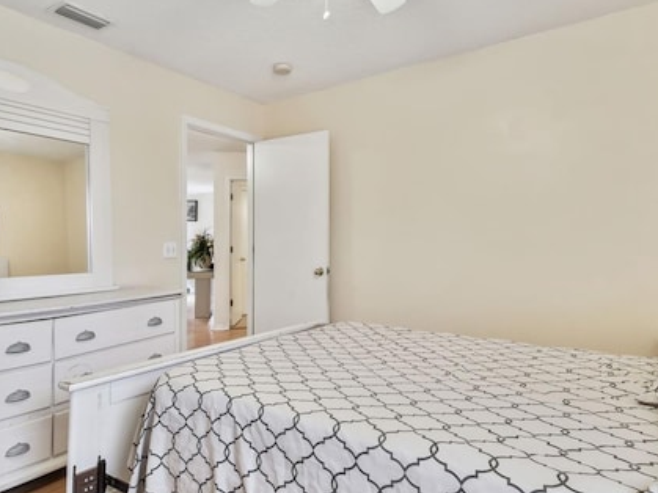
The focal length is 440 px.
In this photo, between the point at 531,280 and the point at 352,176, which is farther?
the point at 352,176

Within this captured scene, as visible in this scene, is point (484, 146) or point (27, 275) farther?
point (484, 146)

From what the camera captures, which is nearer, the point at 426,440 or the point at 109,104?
the point at 426,440

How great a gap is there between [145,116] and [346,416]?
2.63 meters

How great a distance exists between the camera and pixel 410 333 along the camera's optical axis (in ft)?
7.94

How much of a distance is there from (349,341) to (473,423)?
1033 mm

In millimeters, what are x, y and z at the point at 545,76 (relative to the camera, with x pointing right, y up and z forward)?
(1330, 1043, 2800)

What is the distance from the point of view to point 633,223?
8.26 feet

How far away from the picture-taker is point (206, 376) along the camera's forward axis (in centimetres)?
153

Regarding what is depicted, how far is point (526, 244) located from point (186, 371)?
2233 mm

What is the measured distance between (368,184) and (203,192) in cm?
639

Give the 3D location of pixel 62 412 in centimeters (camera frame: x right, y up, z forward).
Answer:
(-133, -83, 208)

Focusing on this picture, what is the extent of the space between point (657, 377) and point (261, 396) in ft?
4.76

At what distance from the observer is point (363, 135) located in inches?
138

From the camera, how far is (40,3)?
2.30 metres

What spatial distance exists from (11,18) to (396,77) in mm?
2438

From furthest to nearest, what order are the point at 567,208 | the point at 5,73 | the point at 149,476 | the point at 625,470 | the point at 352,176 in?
the point at 352,176 > the point at 567,208 > the point at 5,73 > the point at 149,476 > the point at 625,470

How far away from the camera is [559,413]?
52.1 inches

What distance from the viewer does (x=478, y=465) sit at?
3.28 feet

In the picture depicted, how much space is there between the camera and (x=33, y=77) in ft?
7.94

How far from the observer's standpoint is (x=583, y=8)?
2.54 m

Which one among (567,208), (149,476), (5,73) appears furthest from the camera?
(567,208)

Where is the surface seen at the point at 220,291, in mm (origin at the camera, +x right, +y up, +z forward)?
(-1525, -639, 6024)
